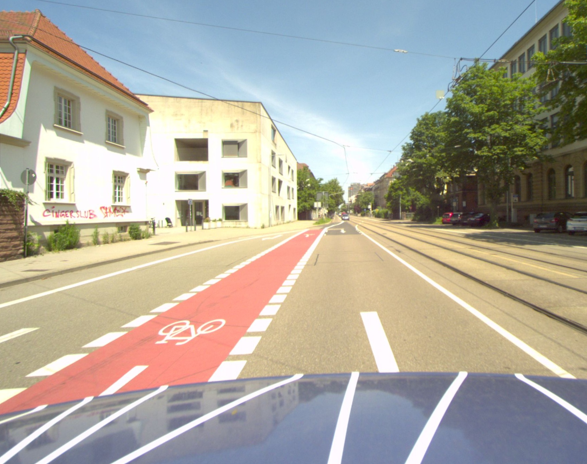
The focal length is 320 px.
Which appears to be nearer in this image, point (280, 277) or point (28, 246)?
point (280, 277)

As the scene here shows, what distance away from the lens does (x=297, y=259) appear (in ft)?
38.9

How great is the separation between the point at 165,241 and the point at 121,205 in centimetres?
297

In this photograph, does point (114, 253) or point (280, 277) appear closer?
point (280, 277)

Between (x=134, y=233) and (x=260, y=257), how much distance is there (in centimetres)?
1056

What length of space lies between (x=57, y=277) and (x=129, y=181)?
10.8 metres

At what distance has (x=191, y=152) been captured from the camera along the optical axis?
40.3 metres

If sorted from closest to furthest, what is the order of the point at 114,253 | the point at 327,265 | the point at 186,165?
the point at 327,265
the point at 114,253
the point at 186,165

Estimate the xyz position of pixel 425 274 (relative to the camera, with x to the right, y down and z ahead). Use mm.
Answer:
(3533, 1129, 7996)

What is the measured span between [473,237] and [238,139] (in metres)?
26.4

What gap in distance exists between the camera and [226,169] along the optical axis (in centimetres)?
3584

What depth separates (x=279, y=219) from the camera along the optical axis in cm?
4529

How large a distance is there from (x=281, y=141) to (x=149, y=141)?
90.9 feet

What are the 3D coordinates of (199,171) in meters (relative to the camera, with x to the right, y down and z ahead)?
(-9.48, -6.53, 36.35)

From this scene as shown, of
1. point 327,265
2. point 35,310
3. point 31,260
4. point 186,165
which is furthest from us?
point 186,165

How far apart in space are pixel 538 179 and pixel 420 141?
16.9m

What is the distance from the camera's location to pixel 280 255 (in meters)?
13.4

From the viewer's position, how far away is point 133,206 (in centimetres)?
2089

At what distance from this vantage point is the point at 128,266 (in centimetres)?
1274

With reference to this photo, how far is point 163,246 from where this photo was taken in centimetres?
1830

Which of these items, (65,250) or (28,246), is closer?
(28,246)

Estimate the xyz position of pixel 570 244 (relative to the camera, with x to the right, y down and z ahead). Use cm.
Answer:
(1326, 66, 1304)

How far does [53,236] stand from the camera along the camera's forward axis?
15611 mm
